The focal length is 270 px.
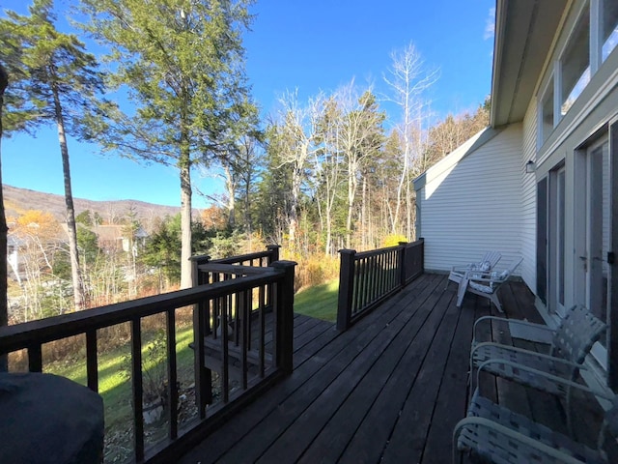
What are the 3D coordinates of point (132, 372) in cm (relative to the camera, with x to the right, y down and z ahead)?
(-90, 72, 137)

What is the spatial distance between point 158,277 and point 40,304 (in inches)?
160

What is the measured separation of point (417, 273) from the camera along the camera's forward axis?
6969 mm

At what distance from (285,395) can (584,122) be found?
353 cm

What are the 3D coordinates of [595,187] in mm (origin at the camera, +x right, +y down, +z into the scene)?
(2602, -408, 2441)

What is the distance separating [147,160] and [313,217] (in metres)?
9.25

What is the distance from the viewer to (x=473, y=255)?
22.6 feet

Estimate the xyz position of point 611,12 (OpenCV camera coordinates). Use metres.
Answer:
(2.35, -1.70, 2.08)

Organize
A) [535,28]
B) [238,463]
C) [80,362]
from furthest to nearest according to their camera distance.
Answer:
[80,362] > [535,28] > [238,463]

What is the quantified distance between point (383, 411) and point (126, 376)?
337 cm

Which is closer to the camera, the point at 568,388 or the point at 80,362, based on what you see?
the point at 568,388

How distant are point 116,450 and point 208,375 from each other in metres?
1.25

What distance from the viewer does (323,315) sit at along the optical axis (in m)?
5.10

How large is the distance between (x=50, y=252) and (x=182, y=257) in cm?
423

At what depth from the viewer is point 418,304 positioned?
454 cm

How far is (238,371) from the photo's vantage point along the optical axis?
9.29 ft

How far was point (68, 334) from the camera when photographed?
3.65 feet

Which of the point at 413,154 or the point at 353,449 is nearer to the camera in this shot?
the point at 353,449

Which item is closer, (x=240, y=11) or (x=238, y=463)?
(x=238, y=463)

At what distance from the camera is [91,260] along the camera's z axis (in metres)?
11.2

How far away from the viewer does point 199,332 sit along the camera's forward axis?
1768 millimetres

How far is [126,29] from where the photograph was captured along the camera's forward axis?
9516mm

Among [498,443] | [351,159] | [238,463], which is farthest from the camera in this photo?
[351,159]
